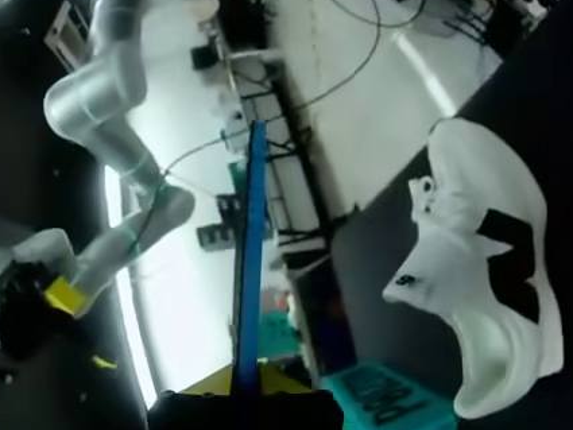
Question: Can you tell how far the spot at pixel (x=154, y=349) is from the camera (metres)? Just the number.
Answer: 2.80

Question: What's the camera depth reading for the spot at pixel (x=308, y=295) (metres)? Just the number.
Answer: 2.79

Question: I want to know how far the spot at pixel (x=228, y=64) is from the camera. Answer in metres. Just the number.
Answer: 3.41

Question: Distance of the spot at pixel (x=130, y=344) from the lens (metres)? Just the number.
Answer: 2.41

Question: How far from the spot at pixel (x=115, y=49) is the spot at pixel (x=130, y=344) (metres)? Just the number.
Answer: 2.93

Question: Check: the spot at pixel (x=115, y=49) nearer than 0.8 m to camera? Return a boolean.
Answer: True

